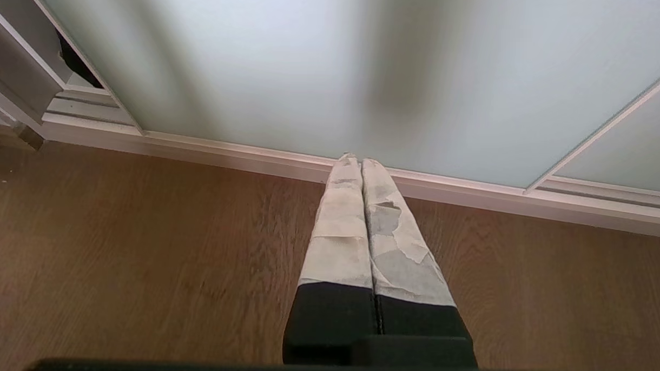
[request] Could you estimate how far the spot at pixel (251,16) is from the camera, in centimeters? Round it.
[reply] Depth: 44 cm.
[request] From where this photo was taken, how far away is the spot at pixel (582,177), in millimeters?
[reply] I'd estimate 658 mm.
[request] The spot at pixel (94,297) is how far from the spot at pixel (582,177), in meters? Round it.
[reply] About 0.98 m, straight-line.
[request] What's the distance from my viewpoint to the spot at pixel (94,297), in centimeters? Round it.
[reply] Depth: 67 cm.
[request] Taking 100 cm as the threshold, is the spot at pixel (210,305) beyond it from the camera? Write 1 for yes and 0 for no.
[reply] 0
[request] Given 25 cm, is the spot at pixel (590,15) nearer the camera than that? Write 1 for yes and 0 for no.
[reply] 0
